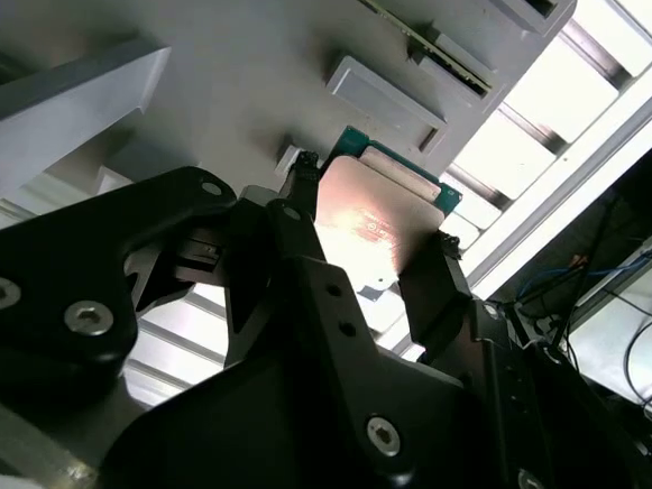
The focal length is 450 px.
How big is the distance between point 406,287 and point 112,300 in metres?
0.10

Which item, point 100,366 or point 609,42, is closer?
point 100,366

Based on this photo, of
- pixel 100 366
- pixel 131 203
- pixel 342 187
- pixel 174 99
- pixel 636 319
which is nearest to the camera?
pixel 100 366

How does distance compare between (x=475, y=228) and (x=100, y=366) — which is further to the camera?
(x=475, y=228)

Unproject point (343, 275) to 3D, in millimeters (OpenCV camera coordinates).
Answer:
(4, 6, 92)

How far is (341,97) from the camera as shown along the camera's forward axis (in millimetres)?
199

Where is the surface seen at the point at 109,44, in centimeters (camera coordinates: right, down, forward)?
(-9.7, -9.0, 20.2)

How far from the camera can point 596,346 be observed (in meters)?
1.25

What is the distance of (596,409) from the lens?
94mm

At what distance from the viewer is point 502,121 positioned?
220 mm

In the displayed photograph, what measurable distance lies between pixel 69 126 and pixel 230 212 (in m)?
0.08

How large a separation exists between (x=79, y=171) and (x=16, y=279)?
196mm

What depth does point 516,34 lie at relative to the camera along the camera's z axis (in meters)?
0.19

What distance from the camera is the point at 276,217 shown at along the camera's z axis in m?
0.11

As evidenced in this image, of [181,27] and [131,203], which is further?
[181,27]

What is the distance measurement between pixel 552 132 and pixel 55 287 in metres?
0.23

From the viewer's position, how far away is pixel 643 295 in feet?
3.77

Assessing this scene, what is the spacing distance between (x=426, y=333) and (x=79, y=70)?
0.455 feet

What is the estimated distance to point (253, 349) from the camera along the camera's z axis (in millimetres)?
92

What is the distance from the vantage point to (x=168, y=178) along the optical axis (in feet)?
0.34

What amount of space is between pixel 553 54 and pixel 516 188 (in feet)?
0.23

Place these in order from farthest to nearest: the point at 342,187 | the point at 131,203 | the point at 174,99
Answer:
the point at 174,99 > the point at 342,187 > the point at 131,203

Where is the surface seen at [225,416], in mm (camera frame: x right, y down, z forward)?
(-14, 24, 63)
